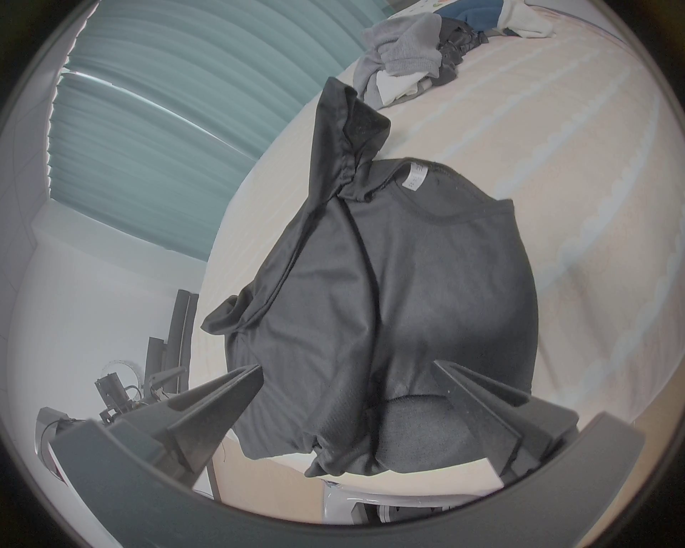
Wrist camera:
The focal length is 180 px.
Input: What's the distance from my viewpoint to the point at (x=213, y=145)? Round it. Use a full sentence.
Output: The photo places the point at (x=213, y=145) at a depth of 110 cm.
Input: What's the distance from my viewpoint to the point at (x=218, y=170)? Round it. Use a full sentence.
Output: The photo places the point at (x=218, y=170) at a depth of 129 cm.
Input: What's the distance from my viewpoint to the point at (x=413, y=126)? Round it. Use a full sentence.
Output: The photo places the point at (x=413, y=126) at a depth of 20 cm.
